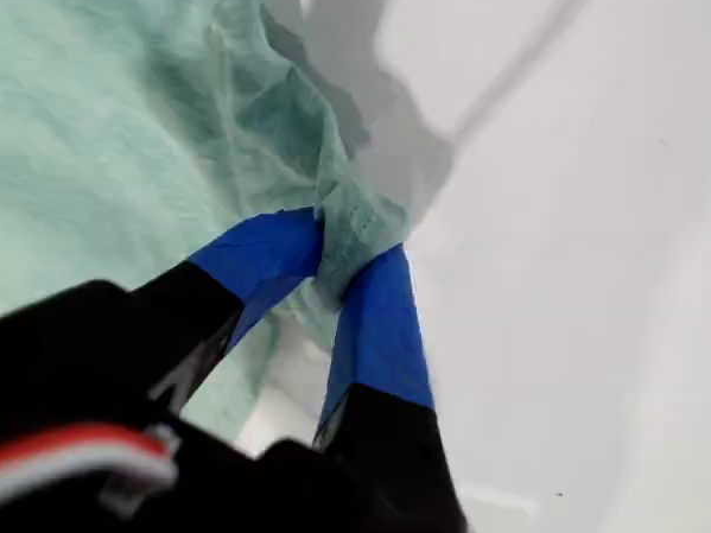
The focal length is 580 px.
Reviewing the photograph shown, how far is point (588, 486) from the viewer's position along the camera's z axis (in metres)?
0.22

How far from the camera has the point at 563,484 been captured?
22.4 centimetres

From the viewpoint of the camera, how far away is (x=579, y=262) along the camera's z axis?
0.19 metres

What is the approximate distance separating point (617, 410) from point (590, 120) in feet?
0.34

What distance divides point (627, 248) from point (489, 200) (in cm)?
4.5

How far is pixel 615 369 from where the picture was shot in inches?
7.91

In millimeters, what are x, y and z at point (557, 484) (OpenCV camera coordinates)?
(77, 84, 225)

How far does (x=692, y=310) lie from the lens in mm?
187

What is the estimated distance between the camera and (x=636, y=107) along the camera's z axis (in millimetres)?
169

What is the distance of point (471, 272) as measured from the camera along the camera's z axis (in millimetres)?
199

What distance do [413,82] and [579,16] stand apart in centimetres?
4.9

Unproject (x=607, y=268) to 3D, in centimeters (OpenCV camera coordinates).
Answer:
(8.1, 0.1, 18.8)

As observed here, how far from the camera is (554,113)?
0.573 feet

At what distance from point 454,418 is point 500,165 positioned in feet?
0.33

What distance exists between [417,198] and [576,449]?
111 mm

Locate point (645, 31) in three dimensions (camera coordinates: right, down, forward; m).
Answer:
(0.080, -0.065, 0.162)

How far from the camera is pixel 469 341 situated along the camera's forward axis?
21.0cm
